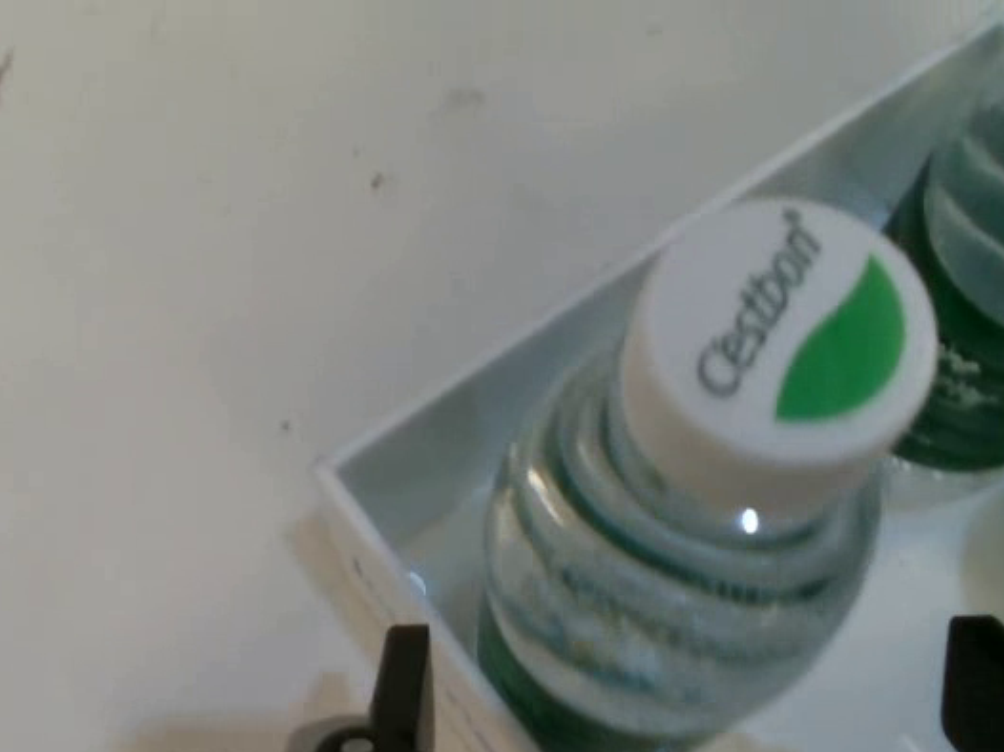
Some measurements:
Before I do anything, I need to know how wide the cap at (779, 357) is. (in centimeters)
Around 3.1 centimeters, I'd say.

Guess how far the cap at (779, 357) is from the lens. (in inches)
It's about 4.9 inches away.

